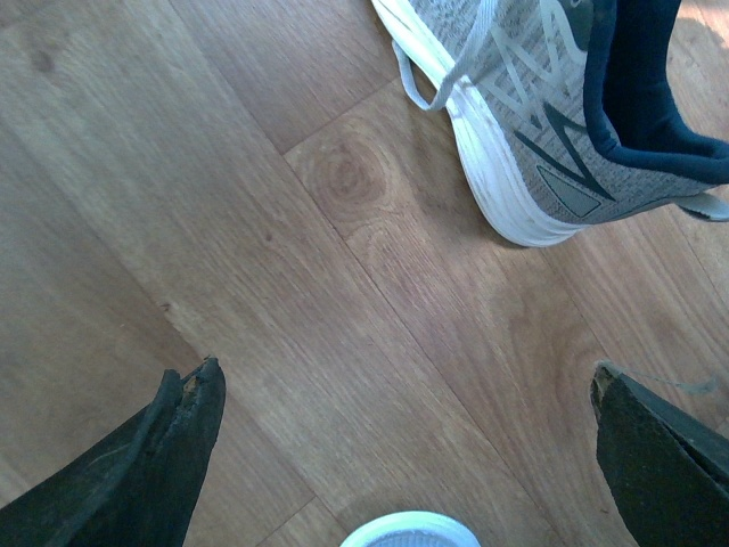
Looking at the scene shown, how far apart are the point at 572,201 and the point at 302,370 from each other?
171mm

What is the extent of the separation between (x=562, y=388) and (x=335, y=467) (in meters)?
0.16

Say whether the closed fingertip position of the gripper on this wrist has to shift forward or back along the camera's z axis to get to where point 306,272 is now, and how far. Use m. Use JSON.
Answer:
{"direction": "forward", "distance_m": 0.162}

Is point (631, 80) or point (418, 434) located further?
point (418, 434)

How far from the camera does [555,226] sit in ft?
0.82

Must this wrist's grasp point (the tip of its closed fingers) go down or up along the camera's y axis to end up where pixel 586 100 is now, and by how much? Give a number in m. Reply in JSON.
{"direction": "up", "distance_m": 0.097}

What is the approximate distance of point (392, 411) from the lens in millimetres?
277

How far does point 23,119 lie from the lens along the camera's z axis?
9.07 inches

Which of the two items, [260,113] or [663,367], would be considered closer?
[260,113]

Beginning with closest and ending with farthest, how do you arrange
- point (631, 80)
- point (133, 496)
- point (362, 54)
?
point (133, 496)
point (631, 80)
point (362, 54)

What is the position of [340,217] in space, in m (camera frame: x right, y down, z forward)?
(-0.014, -0.036, 0.267)

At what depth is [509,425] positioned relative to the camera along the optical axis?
297 millimetres

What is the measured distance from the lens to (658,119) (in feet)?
0.68

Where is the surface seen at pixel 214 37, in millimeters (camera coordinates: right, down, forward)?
(-83, -134, 249)

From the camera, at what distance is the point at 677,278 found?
0.33m

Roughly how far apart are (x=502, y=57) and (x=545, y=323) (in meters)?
0.17

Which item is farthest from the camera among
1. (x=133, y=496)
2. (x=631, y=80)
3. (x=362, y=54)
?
(x=362, y=54)

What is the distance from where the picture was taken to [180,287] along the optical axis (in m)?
0.25

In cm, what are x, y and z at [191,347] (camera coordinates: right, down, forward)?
(-9.5, 3.7, 24.9)

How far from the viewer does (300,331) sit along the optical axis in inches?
10.34

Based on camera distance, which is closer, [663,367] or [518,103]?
[518,103]

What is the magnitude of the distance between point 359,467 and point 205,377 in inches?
8.17

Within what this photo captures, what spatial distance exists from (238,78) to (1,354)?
191mm

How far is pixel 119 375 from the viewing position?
0.24m

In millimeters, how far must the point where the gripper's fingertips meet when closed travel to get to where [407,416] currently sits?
189

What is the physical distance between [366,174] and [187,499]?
215 mm

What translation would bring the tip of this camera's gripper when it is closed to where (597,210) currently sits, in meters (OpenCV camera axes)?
(0.105, -0.055, 0.119)
